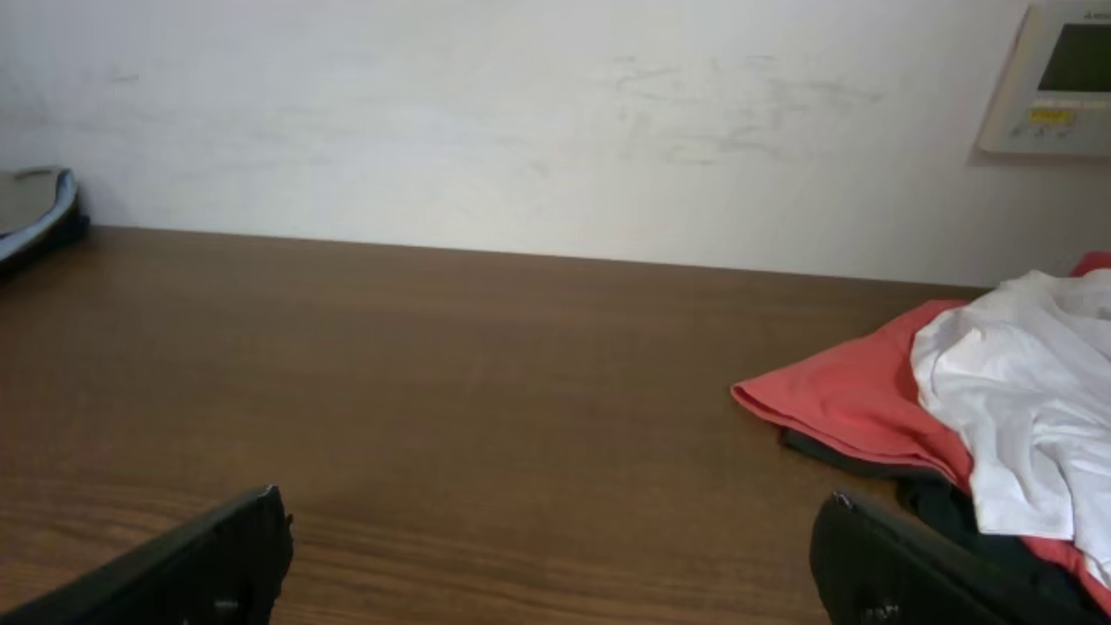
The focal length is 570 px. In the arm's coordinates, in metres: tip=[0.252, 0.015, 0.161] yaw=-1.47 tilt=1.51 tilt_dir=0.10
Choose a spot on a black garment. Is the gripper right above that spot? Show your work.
Black garment: pixel (931, 500)
Where the gripper would land: below the image
Offset right in the image ≈ 0.221 m
Offset up in the image ≈ 0.166 m
Image right, in the arm's axes = (cos(yaw), sin(yaw)) = (cos(-1.47), sin(-1.47)) = (0.101, -0.995)
Image up, in the arm's axes = (-sin(yaw), cos(yaw)) = (0.995, 0.101)
Move = offset right × image right + offset up × image up = 0.221 × (0.101, -0.995) + 0.166 × (0.995, 0.101) = (0.187, -0.203) m
Goal = tip + move = (0.252, 0.015) + (0.187, -0.203) = (0.439, -0.188) m
Distance to move = √(0.187² + (-0.203)²) = 0.276 m
Lined up (within 0.02 m)? 0.276 ≥ 0.02, so no
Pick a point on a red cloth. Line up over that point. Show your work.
Red cloth: pixel (842, 396)
Where the gripper would land: below the image
Offset right in the image ≈ 0.210 m
Offset up in the image ≈ 0.258 m
Image right, in the arm's axes = (cos(yaw), sin(yaw)) = (cos(-1.47), sin(-1.47)) = (0.101, -0.995)
Image up, in the arm's axes = (-sin(yaw), cos(yaw)) = (0.995, 0.101)
Move = offset right × image right + offset up × image up = 0.210 × (0.101, -0.995) + 0.258 × (0.995, 0.101) = (0.278, -0.183) m
Goal = tip + move = (0.252, 0.015) + (0.278, -0.183) = (0.530, -0.168) m
Distance to move = √(0.278² + (-0.183)²) = 0.333 m
Lined up before moving (within 0.02 m)? 0.333 ≥ 0.02, so no
